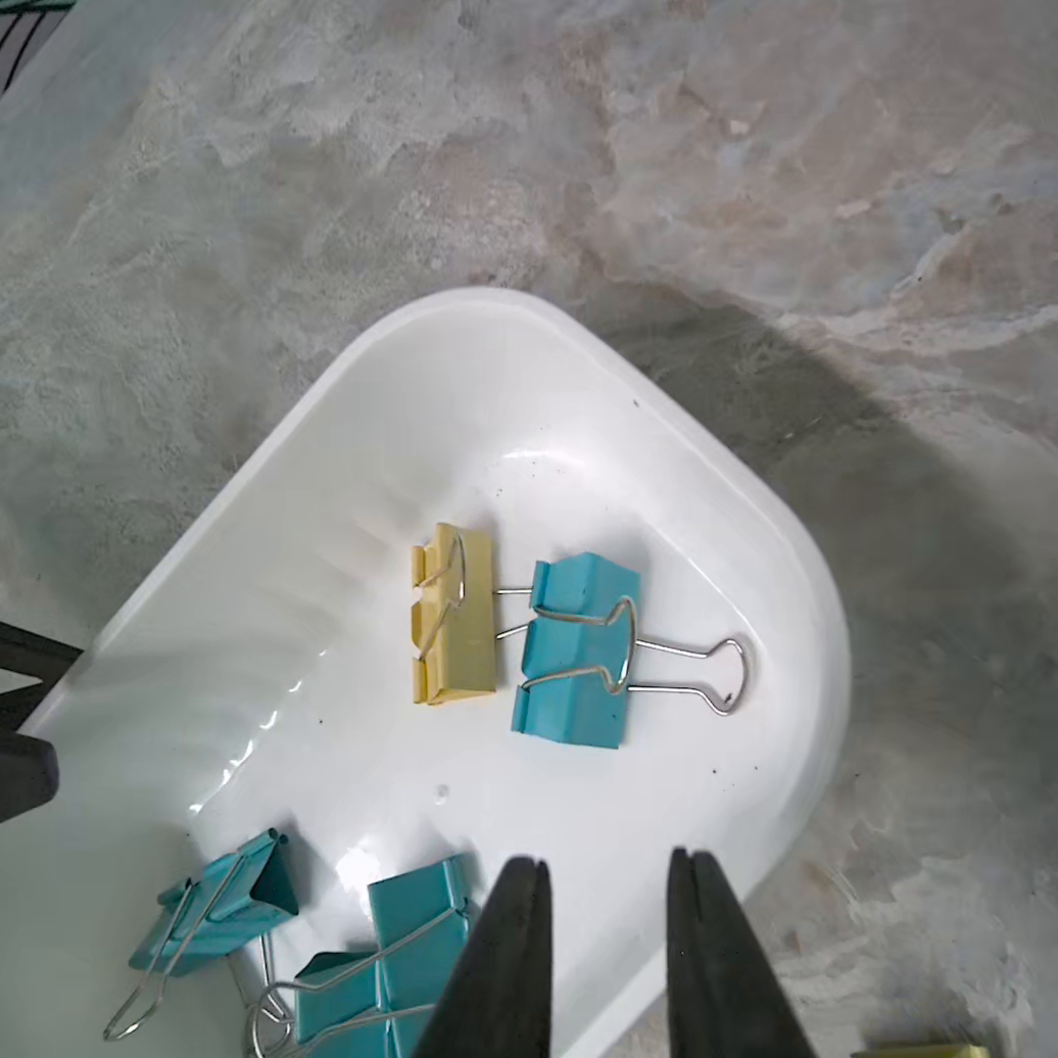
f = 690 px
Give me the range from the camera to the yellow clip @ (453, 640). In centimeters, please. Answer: Maybe 21 cm.
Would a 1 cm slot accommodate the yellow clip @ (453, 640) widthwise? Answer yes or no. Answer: No
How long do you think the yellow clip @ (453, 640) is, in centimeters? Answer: It's 5 cm long.
